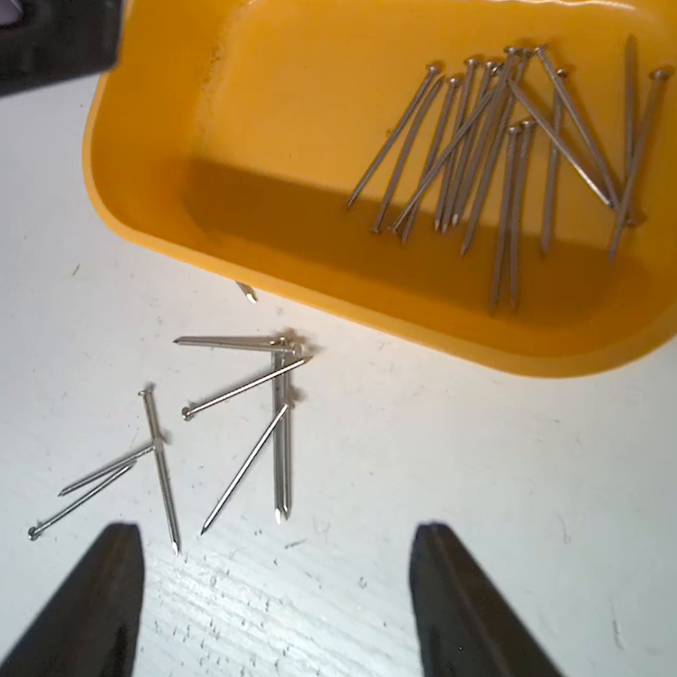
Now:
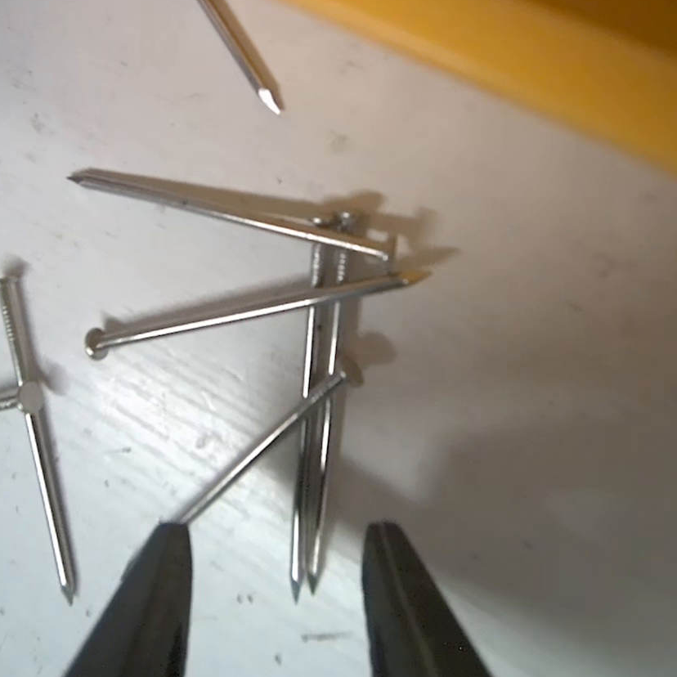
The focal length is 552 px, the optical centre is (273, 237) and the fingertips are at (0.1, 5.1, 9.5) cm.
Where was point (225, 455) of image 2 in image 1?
[242, 460]
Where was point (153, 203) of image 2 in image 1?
[208, 347]
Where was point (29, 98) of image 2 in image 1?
[156, 310]
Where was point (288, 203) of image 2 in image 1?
[261, 338]
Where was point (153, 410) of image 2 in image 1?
[213, 444]
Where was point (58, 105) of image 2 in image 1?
[168, 311]
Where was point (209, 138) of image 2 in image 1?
[229, 316]
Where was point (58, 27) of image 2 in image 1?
[167, 280]
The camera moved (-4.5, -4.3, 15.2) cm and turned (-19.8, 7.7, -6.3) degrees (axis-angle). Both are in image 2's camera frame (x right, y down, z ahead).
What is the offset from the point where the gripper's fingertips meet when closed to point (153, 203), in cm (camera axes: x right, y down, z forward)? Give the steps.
Same point in image 1: (208, 347)
Lens distortion: small, but non-square pixels can throw off triangulation
Estimated depth ~ 11.8 cm
Right of the camera = (x - centre x) * depth / focal length = (153 - 273) * 11.8 / 552 = -2.6 cm
Down from the camera = (y - centre y) * depth / focal length = (203 - 237) * 11.8 / 552 = -0.7 cm
Offset = (right, down, depth) - fingertips = (-2.6, -0.7, 11.8) - (0.1, 5.1, 9.5) = (-2.7, -5.8, 2.3) cm
Between the fingers? no
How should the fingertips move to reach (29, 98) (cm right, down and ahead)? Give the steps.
Same point in image 1: (156, 310)
Lens distortion: small
Without the rotation = (156, 310) rotated by (19.8, -7.7, 6.3) degrees = (75, 98)
Disparity in x = 75 - 29 = 46 px
Pixels from centre = 75 - 273 = -198 px
Depth = (focal length * move right - pixels from centre * move ahead) / disparity = (552 * (-4.5) - (-198) * 15.2) / 46 = (-2484 - (-3009.6)) / 46 = 525.6 / 46 = 11.4 cm
Right of the camera ~ -5.1 cm
Down from the camera ~ -2.7 cm
Offset = (right, down, depth) - fingertips = (-5.1, -2.7, 11.4) - (0.1, 5.1, 9.5) = (-5.2, -7.8, 1.9) cm
Between the fingers? no
